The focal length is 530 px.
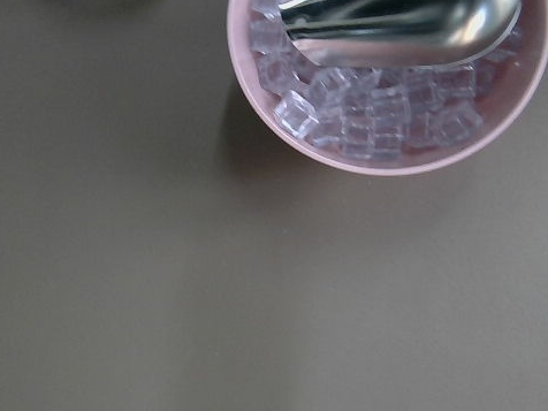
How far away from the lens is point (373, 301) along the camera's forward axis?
0.41 metres

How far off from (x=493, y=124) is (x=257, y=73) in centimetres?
15.9

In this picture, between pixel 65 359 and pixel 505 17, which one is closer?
pixel 505 17

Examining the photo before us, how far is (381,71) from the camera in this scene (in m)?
0.36

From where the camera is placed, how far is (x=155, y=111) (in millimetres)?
433

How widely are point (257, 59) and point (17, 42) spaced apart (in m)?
0.22

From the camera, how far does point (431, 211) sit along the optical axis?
16.17 inches

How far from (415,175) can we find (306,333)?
0.15 m

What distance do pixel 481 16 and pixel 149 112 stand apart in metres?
0.26

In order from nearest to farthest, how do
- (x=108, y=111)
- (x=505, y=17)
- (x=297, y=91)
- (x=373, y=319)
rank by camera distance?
(x=505, y=17)
(x=297, y=91)
(x=373, y=319)
(x=108, y=111)

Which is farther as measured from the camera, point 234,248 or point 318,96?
point 234,248

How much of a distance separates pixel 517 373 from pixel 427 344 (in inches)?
2.69

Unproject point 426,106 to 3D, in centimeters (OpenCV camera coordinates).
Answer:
(10.4, -6.8, 36.0)

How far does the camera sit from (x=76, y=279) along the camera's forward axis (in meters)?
0.43

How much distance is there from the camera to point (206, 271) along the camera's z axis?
0.42m

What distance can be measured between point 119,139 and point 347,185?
18.8cm

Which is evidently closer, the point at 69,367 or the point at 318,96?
the point at 318,96

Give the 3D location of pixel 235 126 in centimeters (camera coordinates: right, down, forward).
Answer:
(-3.1, -6.4, 42.7)

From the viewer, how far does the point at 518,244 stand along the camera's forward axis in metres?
0.40

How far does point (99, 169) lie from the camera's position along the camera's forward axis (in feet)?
1.43

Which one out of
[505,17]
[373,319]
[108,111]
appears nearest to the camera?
[505,17]

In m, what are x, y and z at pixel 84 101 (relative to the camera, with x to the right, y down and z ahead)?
(-0.156, -0.086, 0.439)

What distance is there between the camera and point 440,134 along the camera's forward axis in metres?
0.35
